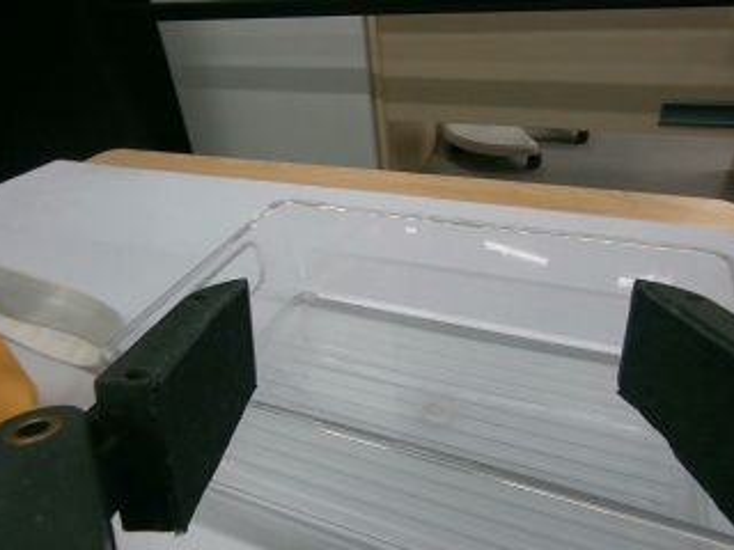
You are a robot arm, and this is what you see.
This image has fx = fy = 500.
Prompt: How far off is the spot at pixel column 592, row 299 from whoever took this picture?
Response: 32.7 centimeters

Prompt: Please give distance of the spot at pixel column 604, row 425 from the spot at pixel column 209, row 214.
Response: 38.7 centimeters

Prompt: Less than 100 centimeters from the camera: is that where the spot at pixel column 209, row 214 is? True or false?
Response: true

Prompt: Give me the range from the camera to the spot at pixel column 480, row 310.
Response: 33.1 centimeters

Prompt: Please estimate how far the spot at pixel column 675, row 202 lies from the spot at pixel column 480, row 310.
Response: 25.7 centimeters

